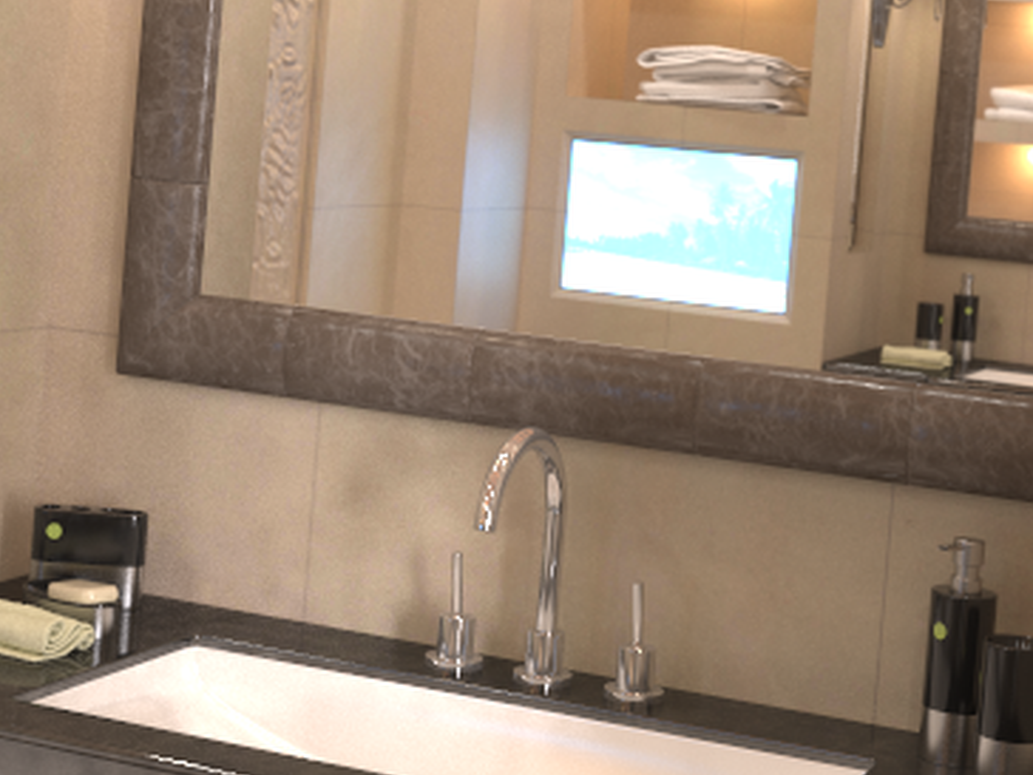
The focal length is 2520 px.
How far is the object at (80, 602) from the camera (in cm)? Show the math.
Edge pixels: (31, 592), (118, 592)
Real span ≈ 9.2 cm
Apparent span = 118 - 31 = 87 px
Distance from the camera = focal length × real span / apparent span = 2520 × 9.2 / 87 = 266.5 cm
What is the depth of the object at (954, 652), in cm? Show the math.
Edge pixels: (967, 536), (951, 769)
Real span ≈ 22.0 cm
Apparent span = √((967 - 951)² + (769 - 536)²) = 234 px
Distance from the camera = focal length × real span / apparent span = 2520 × 22.0 / 234 = 236.9 cm
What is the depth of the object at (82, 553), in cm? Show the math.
Edge pixels: (31, 557), (145, 557)
Real span ≈ 12.4 cm
Apparent span = 145 - 31 = 114 px
Distance from the camera = focal length × real span / apparent span = 2520 × 12.4 / 114 = 274.1 cm
